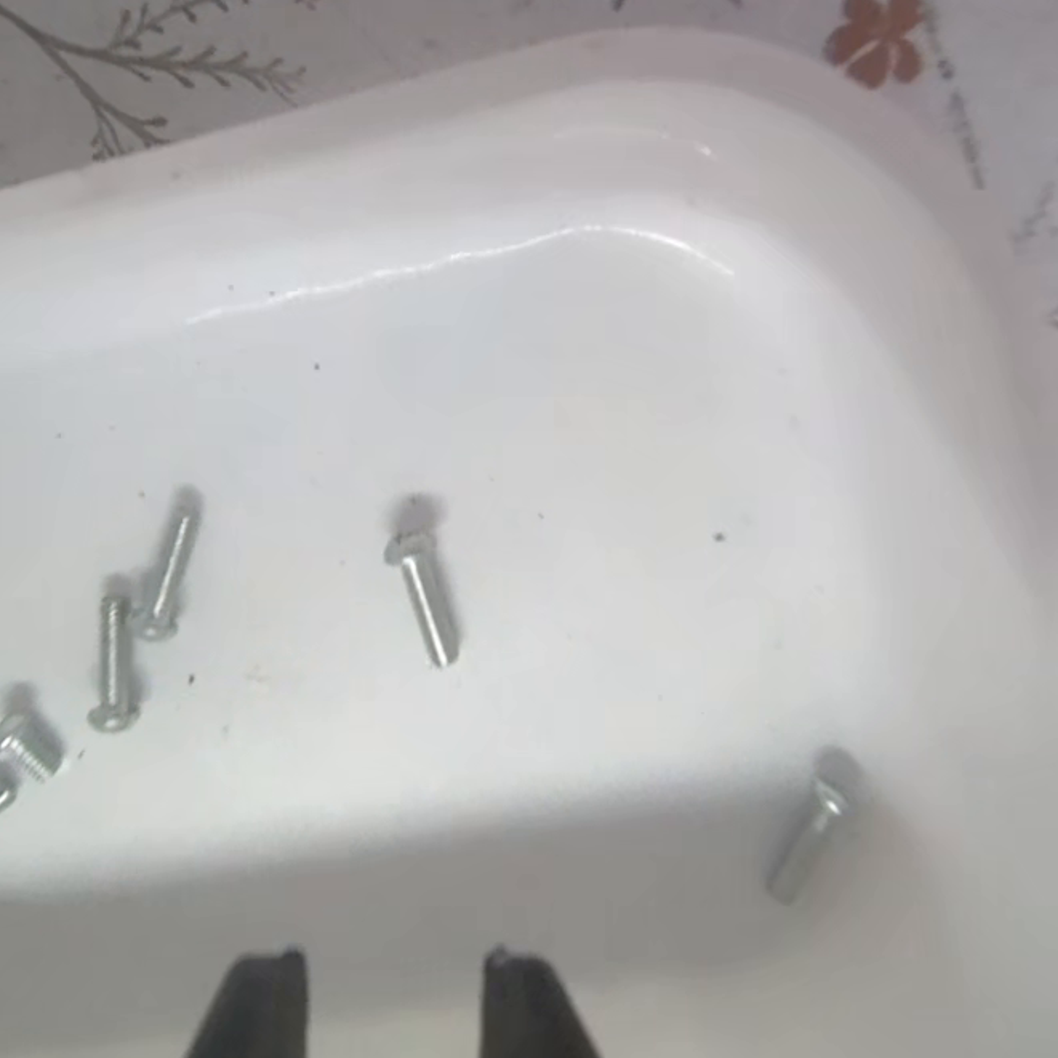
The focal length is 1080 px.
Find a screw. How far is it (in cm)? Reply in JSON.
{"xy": [405, 556], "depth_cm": 20.0}
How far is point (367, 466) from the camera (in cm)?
20.0
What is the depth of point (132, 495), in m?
0.208
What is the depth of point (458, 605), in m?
0.200
